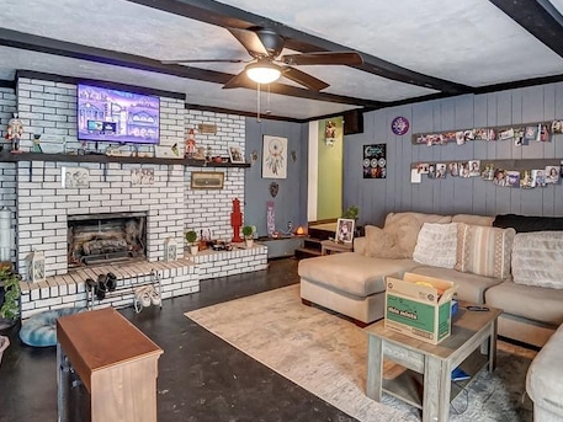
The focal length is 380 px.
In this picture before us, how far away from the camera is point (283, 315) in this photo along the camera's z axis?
3742mm

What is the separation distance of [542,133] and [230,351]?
11.7 feet

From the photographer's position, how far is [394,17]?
2318mm

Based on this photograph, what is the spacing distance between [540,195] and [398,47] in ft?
7.22

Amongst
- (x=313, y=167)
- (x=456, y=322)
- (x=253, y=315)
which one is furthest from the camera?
(x=313, y=167)

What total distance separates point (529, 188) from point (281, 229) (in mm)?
3828

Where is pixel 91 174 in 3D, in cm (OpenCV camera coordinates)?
(-203, -40, 407)

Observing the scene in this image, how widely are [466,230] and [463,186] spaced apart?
837mm

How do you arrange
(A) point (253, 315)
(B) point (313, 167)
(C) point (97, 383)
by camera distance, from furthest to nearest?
(B) point (313, 167), (A) point (253, 315), (C) point (97, 383)

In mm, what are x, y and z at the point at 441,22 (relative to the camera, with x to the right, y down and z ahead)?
(1037, -1220, 2379)

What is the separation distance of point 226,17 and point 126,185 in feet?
8.79

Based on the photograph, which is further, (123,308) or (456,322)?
(123,308)

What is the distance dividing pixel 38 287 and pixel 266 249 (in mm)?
2902

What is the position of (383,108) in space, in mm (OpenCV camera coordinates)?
(1410, -1410, 5115)

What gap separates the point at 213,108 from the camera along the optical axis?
17.9 feet

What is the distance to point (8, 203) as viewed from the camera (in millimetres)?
4047

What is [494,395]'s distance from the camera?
2.41 metres

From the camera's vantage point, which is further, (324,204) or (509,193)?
(324,204)

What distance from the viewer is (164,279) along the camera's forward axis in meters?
4.27

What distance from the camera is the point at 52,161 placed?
3.80 m

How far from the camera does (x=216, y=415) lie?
7.38ft

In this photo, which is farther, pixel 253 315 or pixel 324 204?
pixel 324 204

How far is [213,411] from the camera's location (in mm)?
2280
